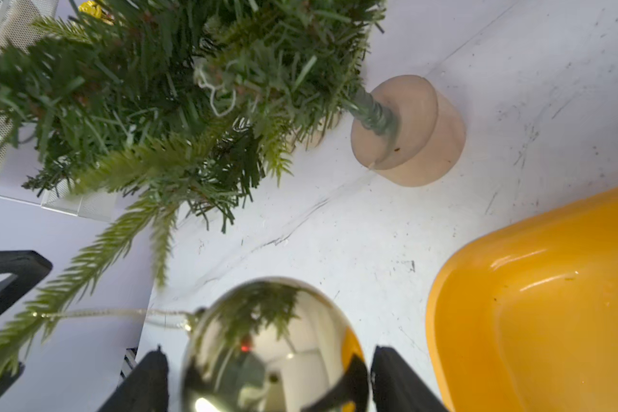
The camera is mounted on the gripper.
Give me the fingertip distance to the shiny ball @ (275,380). [cm] A rough figure will do. Roughly 2 centimeters
